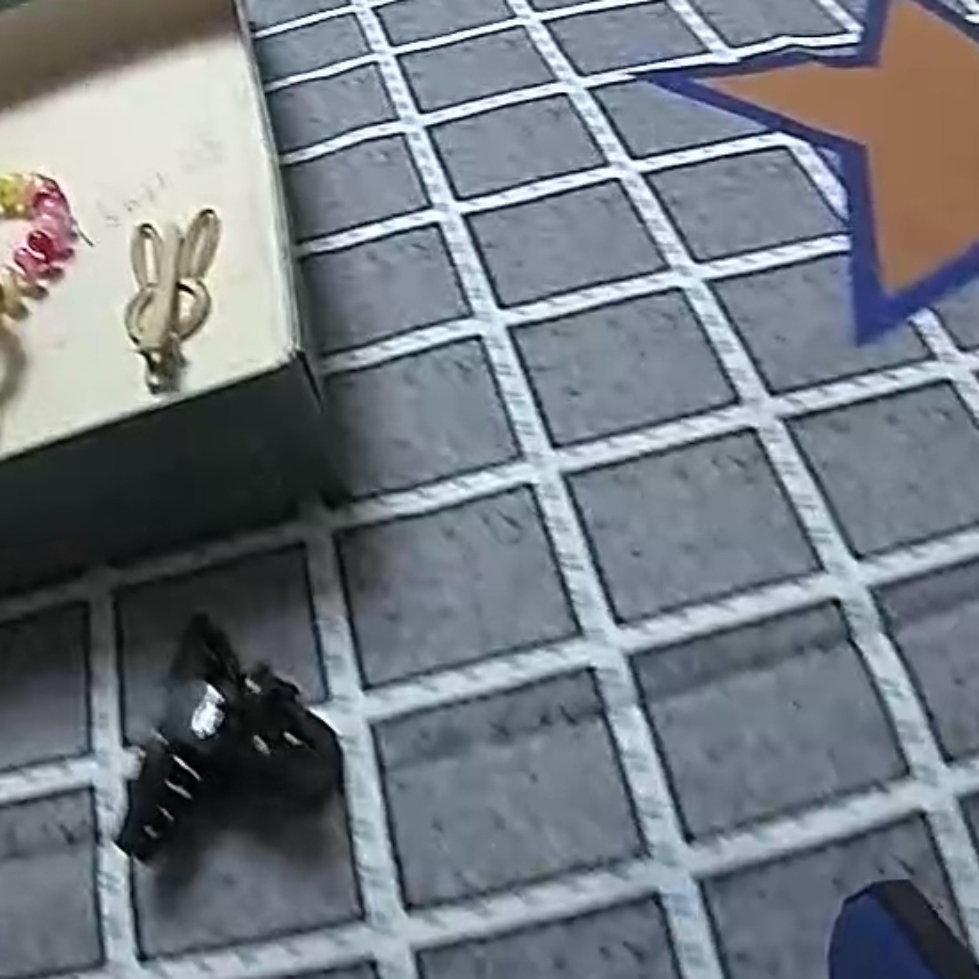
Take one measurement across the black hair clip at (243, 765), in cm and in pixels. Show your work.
Actual span ≈ 2.9 cm
Edges: (154, 732), (325, 797)
Apparent span = √((325 − 154)² + (797 − 732)²) = 183 px
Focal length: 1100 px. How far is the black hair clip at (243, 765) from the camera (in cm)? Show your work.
Distance = focal length × actual span / apparent span = 1100 × 2.9 / 183 = 17.4 cm
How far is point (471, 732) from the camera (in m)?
0.17
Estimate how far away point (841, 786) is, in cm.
15.4
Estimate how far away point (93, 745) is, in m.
0.19
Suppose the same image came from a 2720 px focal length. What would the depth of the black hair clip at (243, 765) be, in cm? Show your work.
Distance = focal length × actual span / apparent span = 2720 × 2.9 / 183 = 43.1 cm
